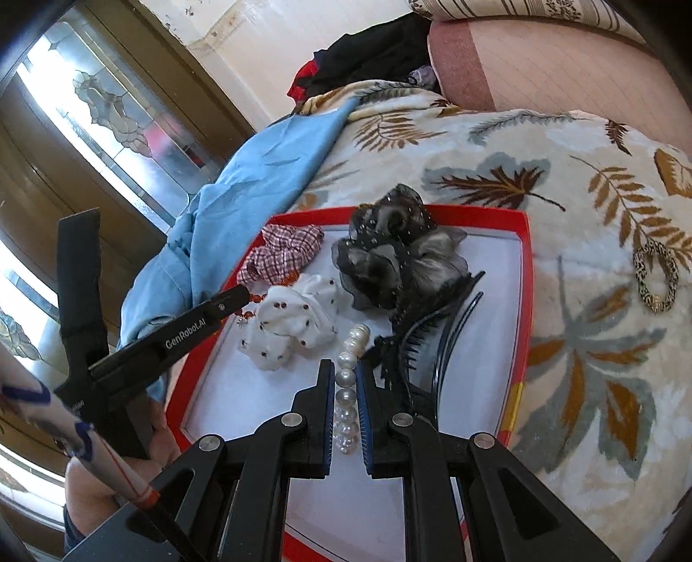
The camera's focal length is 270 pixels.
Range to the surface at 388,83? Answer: 15.8in
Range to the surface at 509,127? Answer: 10.0in
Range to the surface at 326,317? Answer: 6.8in
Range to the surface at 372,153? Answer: 13.6in
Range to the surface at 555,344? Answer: 5.0in
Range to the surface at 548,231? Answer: 6.5in
